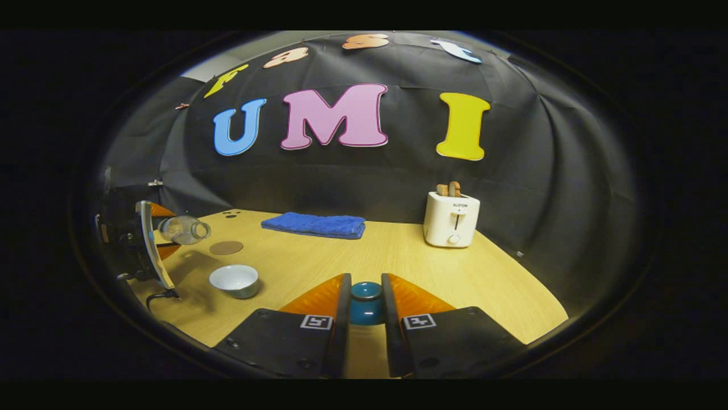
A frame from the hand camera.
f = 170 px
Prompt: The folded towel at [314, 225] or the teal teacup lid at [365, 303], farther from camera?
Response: The folded towel.

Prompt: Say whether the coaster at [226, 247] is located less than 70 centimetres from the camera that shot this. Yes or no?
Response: Yes.

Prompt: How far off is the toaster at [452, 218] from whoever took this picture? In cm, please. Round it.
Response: About 38 centimetres.

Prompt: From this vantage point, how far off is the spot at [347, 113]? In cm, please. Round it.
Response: About 45 centimetres.

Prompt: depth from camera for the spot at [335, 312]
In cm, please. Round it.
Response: About 8 centimetres.

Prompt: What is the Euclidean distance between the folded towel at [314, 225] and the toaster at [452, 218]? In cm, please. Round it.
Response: About 40 centimetres.

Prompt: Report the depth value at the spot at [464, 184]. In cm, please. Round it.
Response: About 51 centimetres.

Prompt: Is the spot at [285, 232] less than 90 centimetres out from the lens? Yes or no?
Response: Yes.

